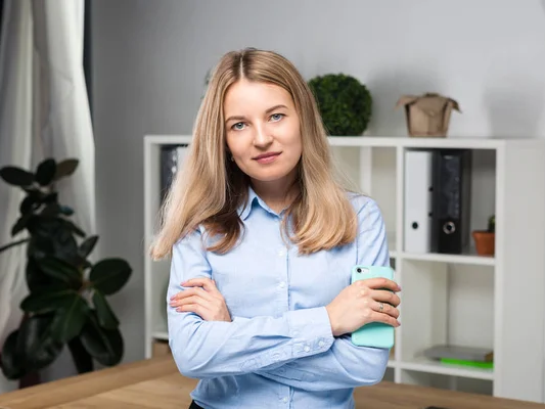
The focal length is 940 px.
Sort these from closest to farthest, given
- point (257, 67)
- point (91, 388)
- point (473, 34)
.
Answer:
point (257, 67), point (91, 388), point (473, 34)

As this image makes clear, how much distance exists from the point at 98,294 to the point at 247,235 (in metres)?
2.20

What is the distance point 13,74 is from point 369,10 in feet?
5.20

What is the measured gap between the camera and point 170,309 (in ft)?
5.85

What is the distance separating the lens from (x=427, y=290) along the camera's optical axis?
349 cm

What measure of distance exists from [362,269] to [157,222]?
0.58 m

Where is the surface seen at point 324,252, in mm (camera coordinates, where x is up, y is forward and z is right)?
(-88, 1739, 96)

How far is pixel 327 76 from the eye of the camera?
11.4 feet

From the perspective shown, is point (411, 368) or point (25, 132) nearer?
point (411, 368)

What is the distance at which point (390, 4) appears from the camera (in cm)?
366

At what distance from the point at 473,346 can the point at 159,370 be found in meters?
1.19

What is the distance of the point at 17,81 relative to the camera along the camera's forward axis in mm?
4132

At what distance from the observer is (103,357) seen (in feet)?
12.6

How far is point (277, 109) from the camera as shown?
1701 millimetres

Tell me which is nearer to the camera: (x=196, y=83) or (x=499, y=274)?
(x=499, y=274)

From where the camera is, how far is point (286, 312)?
1.69 meters

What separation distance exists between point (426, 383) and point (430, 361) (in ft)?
0.50

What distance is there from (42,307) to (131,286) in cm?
73

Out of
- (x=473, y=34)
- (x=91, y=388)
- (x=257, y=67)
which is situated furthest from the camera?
(x=473, y=34)

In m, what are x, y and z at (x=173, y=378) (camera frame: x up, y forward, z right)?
(-0.54, 2.91, -0.31)

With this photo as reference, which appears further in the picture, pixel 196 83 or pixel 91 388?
pixel 196 83

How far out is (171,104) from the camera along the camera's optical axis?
4.23 metres

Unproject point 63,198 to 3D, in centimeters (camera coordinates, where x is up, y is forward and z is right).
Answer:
(2, 415, -92)
